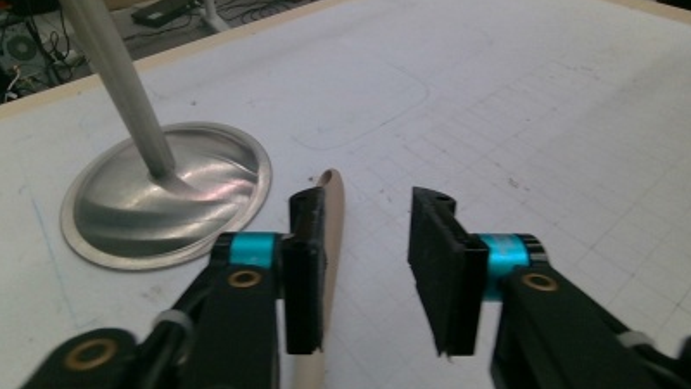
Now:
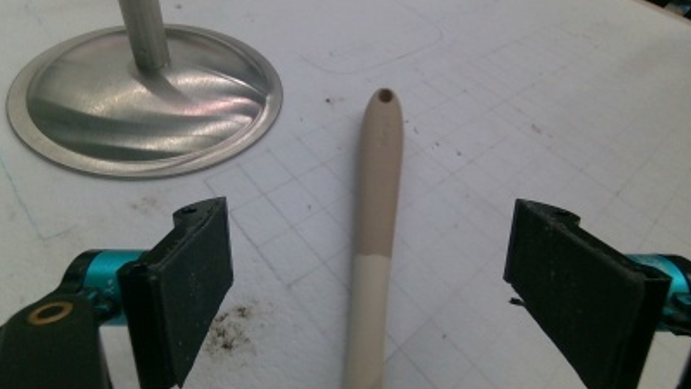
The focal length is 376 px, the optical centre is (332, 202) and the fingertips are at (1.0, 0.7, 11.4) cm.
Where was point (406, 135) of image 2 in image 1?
[378, 206]
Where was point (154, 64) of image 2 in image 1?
[164, 170]
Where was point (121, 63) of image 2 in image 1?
[141, 169]
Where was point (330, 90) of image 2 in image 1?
[315, 168]
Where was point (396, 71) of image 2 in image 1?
[378, 139]
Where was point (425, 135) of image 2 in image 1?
[398, 203]
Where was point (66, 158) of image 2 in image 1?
[98, 257]
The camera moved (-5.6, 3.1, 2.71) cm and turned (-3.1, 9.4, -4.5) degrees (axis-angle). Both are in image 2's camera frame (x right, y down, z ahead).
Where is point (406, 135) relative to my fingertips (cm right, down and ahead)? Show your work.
In image 1: (378, 206)
Lens distortion: small
Without the rotation = (378, 206) rotated by (3.1, -9.4, 4.5) degrees = (316, 187)
Parallax in x = 316 - 406 = -90 px
Pixels from centre = 316 - 332 = -16 px
Depth = (focal length * move right - pixels from centre * move ahead) / parallax = (376 * (-5.6) - (-16) * 2.71) / (-90) = (-2105.6 - (-43.36)) / (-90) = -2062.24 / (-90) = 22.9 cm
Right of the camera = (x - centre x) * depth / focal length = (406 - 332) * 22.9 / 376 = 4.5 cm
Down from the camera = (y - centre y) * depth / focal length = (135 - 202) * 22.9 / 376 = -4.1 cm
From the fingertips = (right, down, depth) - fingertips = (4.5, -4.1, 22.9) - (1.0, 0.7, 11.4) = (3.5, -4.8, 11.5) cm
Between the fingers? no
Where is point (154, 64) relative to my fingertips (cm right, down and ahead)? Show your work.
In image 1: (164, 170)
Lens distortion: small
Without the rotation = (164, 170) rotated by (3.1, -9.4, 4.5) degrees = (86, 128)
Parallax in x = 86 - 154 = -68 px
Pixels from centre = 86 - 332 = -246 px
Depth = (focal length * move right - pixels from centre * move ahead) / parallax = (376 * (-5.6) - (-246) * 2.71) / (-68) = (-2105.6 - (-666.66)) / (-68) = -1438.94 / (-68) = 21.2 cm
Right of the camera = (x - centre x) * depth / focal length = (154 - 332) * 21.2 / 376 = -10.0 cm
Down from the camera = (y - centre y) * depth / focal length = (64 - 202) * 21.2 / 376 = -7.8 cm
From the fingertips = (right, down, depth) - fingertips = (-10.0, -7.8, 21.2) - (1.0, 0.7, 11.4) = (-11.0, -8.5, 9.8) cm
Between the fingers? no
